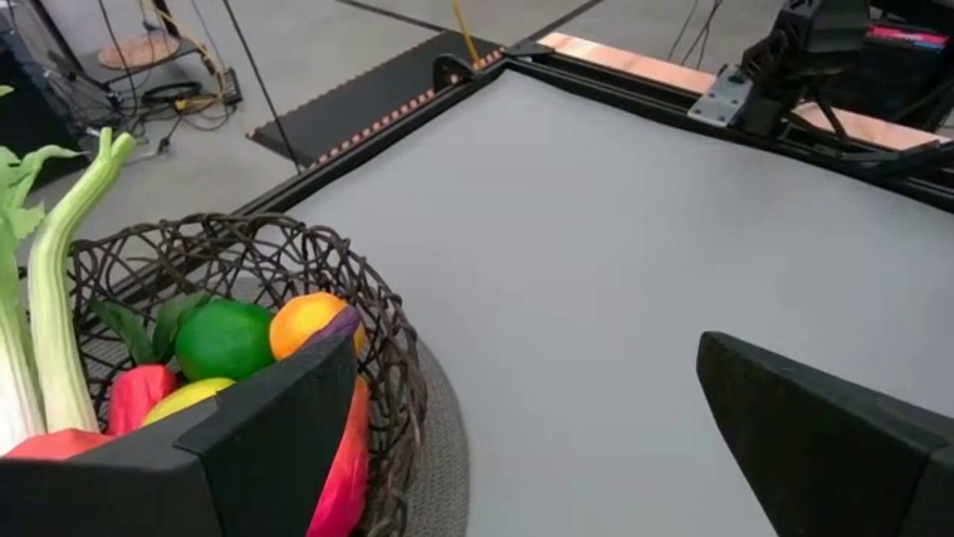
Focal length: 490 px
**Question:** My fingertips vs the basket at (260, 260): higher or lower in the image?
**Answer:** Lower

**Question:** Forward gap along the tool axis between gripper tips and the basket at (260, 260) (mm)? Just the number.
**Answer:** 241

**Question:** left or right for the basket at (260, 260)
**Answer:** left

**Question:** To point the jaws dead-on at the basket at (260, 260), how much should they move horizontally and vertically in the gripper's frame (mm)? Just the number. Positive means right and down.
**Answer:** [-174, 57]

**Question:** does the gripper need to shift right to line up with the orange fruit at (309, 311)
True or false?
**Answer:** False

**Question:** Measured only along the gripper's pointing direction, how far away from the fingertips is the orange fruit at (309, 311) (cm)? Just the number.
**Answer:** 17.2

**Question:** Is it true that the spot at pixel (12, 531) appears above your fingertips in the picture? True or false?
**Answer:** False

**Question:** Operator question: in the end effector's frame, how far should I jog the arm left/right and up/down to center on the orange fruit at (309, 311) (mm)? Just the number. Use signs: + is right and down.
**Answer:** [-115, 67]

